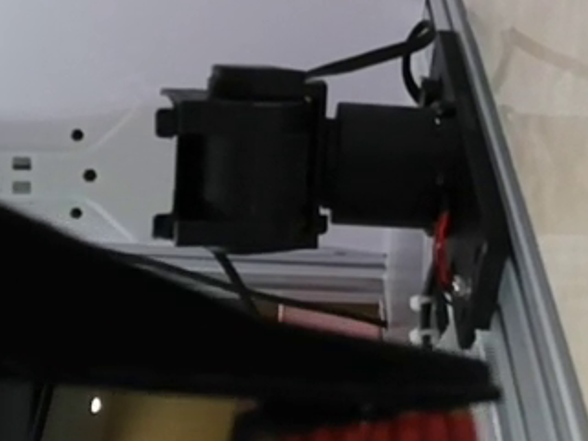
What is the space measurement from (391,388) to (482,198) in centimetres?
28.1

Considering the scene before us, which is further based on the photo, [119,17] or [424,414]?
[119,17]

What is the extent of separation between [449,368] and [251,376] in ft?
0.088

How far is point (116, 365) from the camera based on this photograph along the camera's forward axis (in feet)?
0.350

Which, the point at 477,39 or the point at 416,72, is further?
the point at 416,72

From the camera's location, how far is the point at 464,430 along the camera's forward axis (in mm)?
113

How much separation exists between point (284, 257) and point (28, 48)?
0.861 ft

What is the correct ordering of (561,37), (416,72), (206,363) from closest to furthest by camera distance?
(206,363) < (561,37) < (416,72)

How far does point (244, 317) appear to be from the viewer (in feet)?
0.369

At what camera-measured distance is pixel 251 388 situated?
0.363ft

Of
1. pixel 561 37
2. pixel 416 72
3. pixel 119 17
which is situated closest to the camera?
pixel 561 37

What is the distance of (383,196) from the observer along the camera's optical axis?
446 mm

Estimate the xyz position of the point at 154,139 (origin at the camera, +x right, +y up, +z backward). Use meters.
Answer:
(-0.061, 0.035, -0.411)

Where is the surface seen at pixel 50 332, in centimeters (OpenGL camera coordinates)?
(-2.8, -1.3, -10.5)

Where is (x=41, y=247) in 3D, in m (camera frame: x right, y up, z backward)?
(-0.029, -0.003, -0.107)

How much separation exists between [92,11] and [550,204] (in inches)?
17.70

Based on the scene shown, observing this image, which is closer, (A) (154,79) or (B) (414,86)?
(B) (414,86)

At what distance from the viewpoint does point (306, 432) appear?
0.373 feet

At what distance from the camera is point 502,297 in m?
0.377

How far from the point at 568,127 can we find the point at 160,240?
19.7cm

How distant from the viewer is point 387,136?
17.50 inches

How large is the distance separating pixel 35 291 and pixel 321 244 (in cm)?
66.8

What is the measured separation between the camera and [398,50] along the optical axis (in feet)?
1.491
